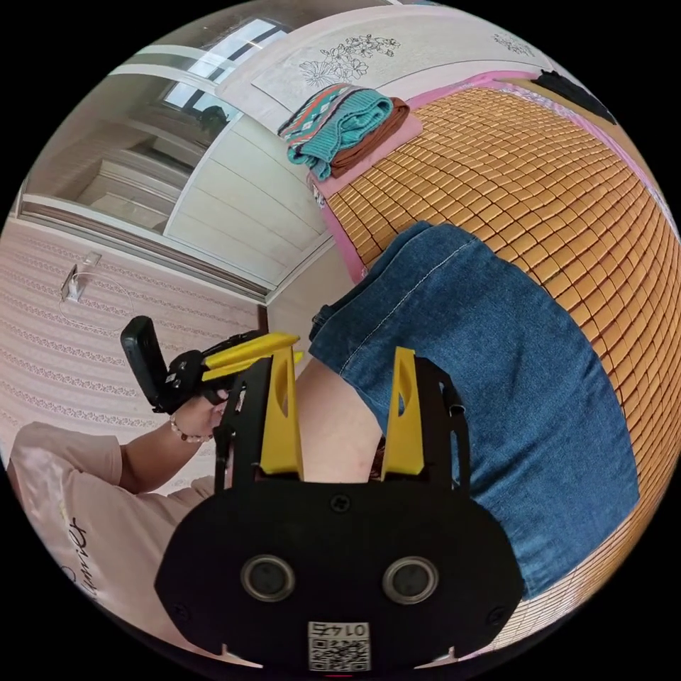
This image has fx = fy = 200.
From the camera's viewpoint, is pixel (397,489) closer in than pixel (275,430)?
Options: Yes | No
Yes
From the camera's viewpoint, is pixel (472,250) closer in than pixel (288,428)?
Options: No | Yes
No
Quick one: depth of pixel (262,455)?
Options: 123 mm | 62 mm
62 mm
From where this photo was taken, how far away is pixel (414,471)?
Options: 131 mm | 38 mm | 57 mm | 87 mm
57 mm
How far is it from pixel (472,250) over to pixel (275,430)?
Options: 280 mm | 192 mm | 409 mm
280 mm
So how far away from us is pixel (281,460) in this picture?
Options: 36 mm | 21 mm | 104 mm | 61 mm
61 mm
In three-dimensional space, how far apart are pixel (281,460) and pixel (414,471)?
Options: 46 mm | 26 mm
46 mm
